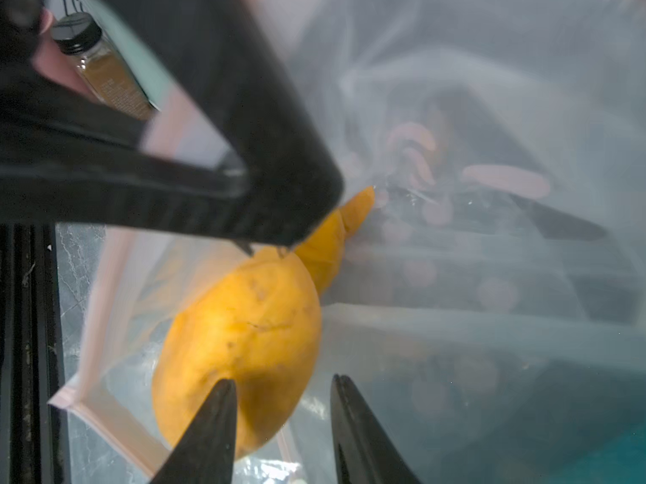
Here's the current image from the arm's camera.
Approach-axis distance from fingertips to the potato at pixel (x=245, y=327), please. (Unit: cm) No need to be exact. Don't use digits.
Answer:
one centimetre
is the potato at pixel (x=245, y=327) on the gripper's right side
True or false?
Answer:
false
